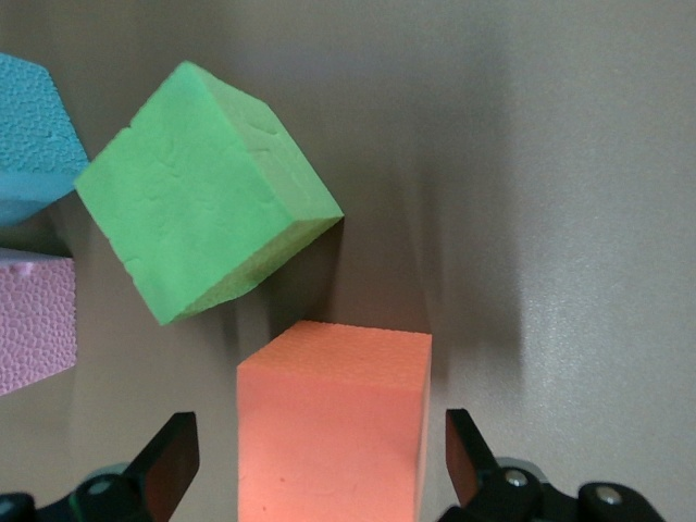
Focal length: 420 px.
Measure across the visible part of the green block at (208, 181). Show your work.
Physical size ≈ 8.0 cm
Opposite edges: (114, 250), (284, 127)
Size in the image = √((284 - 114)² + (250 - 127)²) = 210 px
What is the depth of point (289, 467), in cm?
13.0
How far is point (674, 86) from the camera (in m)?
0.14
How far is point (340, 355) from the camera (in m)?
0.14
